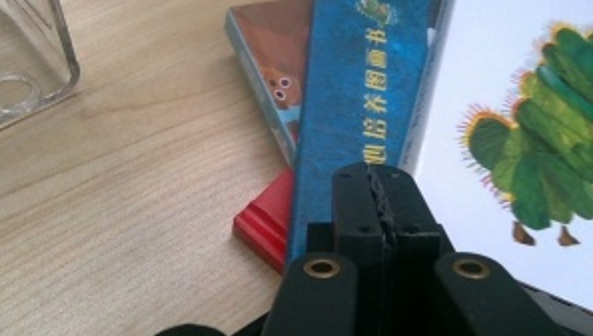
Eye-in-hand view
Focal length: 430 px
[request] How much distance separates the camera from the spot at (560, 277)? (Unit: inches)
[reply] 3.6in.
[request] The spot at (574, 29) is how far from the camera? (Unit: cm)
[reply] It's roughly 15.5cm from the lens.
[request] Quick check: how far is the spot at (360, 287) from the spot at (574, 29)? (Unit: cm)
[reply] Approximately 14.1cm.
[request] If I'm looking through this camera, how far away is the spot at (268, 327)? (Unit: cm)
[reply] 5.8cm, roughly.
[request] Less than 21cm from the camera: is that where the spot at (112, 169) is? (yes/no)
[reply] yes
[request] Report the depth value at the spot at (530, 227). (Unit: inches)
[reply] Looks like 3.8in.
